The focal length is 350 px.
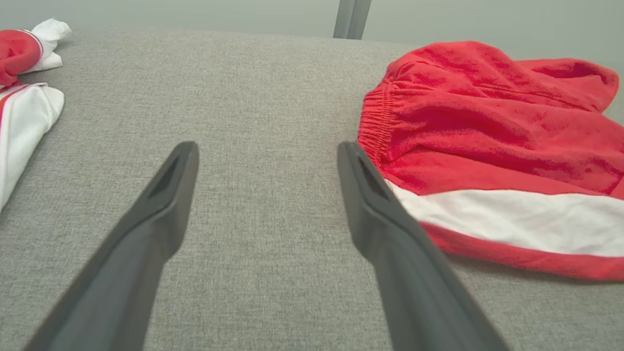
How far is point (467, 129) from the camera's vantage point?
0.237 m

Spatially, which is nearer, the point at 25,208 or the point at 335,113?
the point at 25,208

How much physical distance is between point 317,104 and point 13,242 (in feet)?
0.774

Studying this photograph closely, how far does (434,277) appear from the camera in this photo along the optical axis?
72mm

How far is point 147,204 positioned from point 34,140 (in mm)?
199

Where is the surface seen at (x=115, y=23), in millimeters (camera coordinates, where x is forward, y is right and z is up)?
(662, -414, 323)

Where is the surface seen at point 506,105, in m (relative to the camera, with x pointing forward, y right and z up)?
(0.243, 0.127, 0.047)

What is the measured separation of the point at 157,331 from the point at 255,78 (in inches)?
9.03

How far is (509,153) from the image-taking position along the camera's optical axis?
9.30 inches

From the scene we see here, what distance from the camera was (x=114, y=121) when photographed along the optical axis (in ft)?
0.811

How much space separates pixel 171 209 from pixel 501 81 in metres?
0.270

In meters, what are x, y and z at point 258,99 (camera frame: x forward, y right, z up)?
(0.294, -0.045, 0.066)

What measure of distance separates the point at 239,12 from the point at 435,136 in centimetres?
59.5

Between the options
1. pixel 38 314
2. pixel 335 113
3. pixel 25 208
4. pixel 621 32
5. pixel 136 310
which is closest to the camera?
pixel 136 310

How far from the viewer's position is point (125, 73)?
299mm

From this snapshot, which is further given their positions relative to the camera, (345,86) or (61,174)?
(345,86)

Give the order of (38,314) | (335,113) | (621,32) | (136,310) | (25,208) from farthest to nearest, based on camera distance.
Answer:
(621,32) → (335,113) → (25,208) → (38,314) → (136,310)

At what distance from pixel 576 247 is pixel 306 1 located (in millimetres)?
639

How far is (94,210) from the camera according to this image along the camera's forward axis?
0.632ft

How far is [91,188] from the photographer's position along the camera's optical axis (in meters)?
0.202

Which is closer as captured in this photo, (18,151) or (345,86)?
(18,151)

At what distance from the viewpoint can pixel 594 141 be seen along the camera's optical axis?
0.278m

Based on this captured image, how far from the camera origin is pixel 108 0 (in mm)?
628
